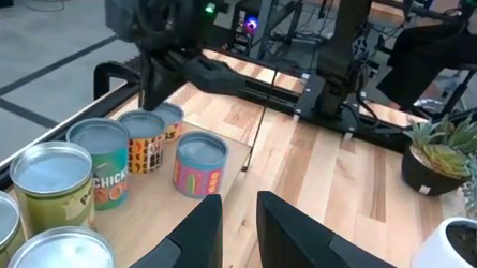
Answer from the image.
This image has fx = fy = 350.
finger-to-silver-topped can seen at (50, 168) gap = 9.6 inches
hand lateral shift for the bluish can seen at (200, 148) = left 0.7 inches
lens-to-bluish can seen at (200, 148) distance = 17.0 inches
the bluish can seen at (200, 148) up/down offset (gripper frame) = down 3.7 inches
